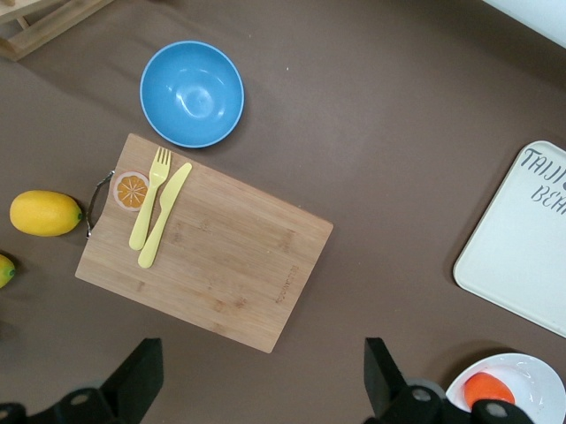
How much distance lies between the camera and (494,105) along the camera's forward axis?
52.5 cm

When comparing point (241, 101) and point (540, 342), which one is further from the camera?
point (540, 342)

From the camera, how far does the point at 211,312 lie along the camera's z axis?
0.55m

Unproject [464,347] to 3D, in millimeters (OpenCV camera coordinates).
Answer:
(312, 230, 594)

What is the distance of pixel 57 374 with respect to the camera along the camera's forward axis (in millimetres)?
560

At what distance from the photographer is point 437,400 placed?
0.332 feet

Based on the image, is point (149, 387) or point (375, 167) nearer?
point (149, 387)

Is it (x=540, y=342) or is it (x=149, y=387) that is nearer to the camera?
(x=149, y=387)

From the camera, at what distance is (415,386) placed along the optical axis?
11.0cm

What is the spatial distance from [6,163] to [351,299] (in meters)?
0.56

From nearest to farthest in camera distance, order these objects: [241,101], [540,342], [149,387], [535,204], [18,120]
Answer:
[149,387], [241,101], [18,120], [535,204], [540,342]

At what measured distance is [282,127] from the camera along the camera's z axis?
20.24 inches

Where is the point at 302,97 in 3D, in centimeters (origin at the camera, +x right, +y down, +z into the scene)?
(2.5, -17.6, 50.8)

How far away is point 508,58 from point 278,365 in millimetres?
608

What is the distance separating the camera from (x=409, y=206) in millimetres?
545

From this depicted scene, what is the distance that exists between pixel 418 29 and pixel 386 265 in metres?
0.36

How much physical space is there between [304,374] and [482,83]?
21.63 inches

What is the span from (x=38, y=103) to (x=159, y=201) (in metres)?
0.22

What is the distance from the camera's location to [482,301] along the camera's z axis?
0.58 m

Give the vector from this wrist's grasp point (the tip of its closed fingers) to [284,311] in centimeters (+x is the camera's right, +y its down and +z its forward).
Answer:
(0.8, 9.2, 38.8)

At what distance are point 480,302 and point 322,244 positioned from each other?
11.74 inches

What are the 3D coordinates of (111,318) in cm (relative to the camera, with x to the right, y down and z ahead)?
(-28.0, 16.6, 54.8)

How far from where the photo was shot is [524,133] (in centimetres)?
53.5

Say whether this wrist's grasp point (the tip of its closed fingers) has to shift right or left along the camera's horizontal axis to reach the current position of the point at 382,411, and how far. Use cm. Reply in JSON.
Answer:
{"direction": "right", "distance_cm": 4.3}

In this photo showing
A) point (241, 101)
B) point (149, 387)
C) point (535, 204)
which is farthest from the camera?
point (535, 204)

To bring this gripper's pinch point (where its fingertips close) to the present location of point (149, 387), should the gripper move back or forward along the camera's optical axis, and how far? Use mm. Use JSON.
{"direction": "back", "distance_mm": 27}

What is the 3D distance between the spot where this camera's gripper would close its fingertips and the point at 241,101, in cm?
36.5
